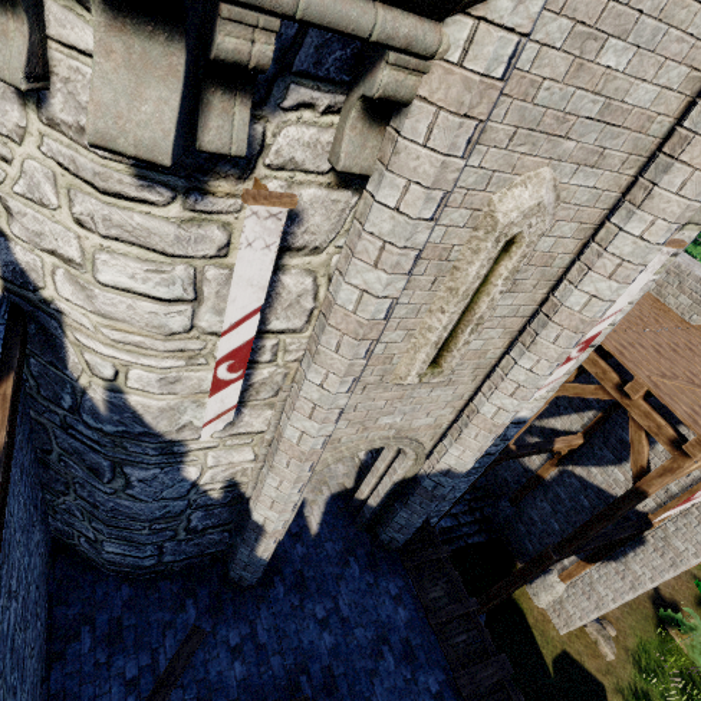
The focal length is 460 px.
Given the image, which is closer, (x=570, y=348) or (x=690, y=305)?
(x=570, y=348)

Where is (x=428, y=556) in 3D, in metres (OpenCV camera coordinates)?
(1.51, 4.05, 9.39)

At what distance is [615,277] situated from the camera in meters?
5.11

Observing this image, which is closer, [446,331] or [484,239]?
[484,239]

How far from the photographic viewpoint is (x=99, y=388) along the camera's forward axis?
176 inches

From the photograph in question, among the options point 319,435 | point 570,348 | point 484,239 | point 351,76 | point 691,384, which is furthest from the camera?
point 691,384

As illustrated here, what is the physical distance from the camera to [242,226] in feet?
11.5

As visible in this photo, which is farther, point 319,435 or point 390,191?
point 319,435

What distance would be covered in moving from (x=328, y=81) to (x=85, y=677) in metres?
7.96

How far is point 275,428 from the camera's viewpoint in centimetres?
563

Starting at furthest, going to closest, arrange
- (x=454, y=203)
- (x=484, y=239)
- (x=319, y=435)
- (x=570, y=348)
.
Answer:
(x=570, y=348), (x=319, y=435), (x=484, y=239), (x=454, y=203)

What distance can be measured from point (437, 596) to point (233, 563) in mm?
4002

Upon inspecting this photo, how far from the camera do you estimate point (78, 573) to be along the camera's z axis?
7.09m

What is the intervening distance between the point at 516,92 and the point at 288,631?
8.04m

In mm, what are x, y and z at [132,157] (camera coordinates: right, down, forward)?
(-1255, -1113, 2513)

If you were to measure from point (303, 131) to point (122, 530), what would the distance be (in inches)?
232

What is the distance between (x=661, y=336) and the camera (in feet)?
35.8

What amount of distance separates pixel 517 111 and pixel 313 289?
7.28 ft

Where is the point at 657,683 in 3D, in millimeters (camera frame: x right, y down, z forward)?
(9605, 10469, 15728)

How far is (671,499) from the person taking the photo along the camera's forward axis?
12670mm

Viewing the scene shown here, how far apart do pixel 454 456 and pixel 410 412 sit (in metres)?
1.23

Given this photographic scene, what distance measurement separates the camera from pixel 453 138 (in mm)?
3005

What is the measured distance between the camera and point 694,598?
62.2 feet
